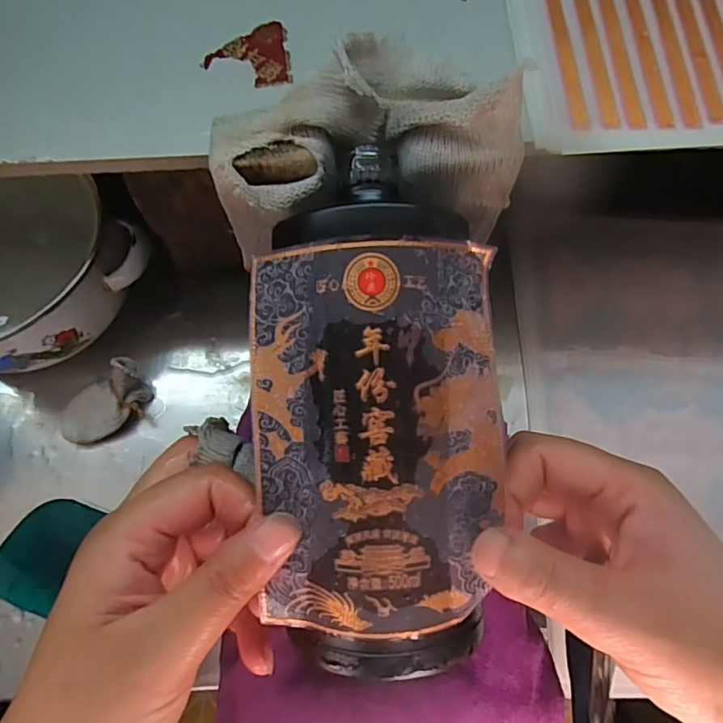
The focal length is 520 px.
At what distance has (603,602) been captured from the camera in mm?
165

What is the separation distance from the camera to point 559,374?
326mm

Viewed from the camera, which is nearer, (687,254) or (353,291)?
(353,291)

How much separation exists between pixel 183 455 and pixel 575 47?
0.259 meters

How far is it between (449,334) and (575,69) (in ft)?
0.500

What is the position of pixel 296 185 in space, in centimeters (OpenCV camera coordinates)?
(-2.6, -7.0, 20.7)

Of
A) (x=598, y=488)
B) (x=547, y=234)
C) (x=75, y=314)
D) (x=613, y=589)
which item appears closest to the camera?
(x=613, y=589)

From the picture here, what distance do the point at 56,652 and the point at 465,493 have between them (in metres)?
0.147

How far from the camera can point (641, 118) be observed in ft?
0.756

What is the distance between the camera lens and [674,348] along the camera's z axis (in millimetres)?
331

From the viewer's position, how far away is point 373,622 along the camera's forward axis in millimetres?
179

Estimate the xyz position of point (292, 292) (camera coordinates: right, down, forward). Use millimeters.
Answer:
(-25, -25, 187)

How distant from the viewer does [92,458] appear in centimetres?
30.5

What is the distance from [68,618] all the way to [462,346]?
0.164 meters

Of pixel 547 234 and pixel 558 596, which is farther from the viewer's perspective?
pixel 547 234

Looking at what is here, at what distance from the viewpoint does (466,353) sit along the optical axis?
18.9 centimetres

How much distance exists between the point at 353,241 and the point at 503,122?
8.0 cm

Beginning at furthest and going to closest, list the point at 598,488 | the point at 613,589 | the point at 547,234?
the point at 547,234 → the point at 598,488 → the point at 613,589

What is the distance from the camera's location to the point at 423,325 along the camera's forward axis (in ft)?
0.596

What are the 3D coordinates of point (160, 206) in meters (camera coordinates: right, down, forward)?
(-0.108, -0.083, 0.277)

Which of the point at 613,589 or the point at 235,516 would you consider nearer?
the point at 613,589

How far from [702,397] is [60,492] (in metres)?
0.387

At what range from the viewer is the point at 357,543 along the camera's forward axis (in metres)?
0.180
